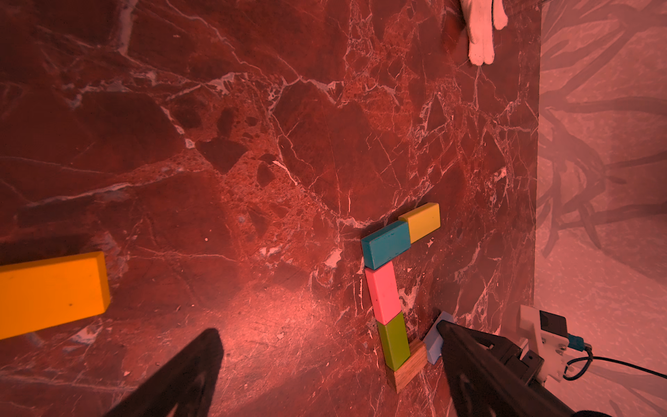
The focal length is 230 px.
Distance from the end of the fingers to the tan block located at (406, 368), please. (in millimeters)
245 mm
